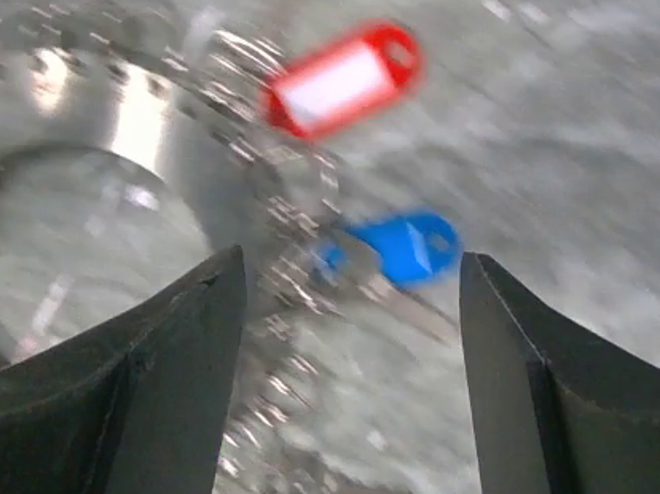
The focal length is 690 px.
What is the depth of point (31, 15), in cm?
20.5
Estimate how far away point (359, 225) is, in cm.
21.4
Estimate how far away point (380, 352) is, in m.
0.224
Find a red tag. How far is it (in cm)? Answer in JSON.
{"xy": [356, 75], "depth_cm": 20.1}
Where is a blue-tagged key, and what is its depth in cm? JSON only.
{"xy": [412, 238], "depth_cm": 21.1}
